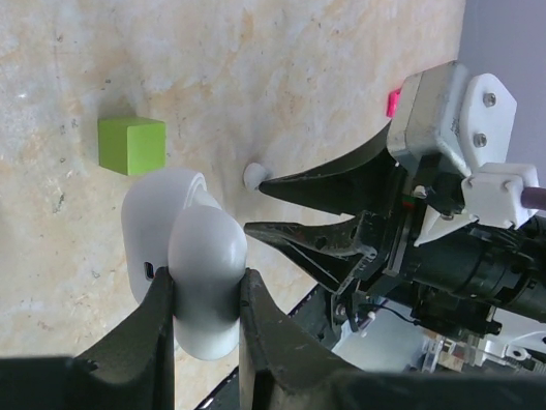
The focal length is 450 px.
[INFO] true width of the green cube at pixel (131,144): 3.5 centimeters
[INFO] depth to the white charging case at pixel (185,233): 12.6 centimeters
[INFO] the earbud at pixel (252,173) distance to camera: 33.7 centimeters
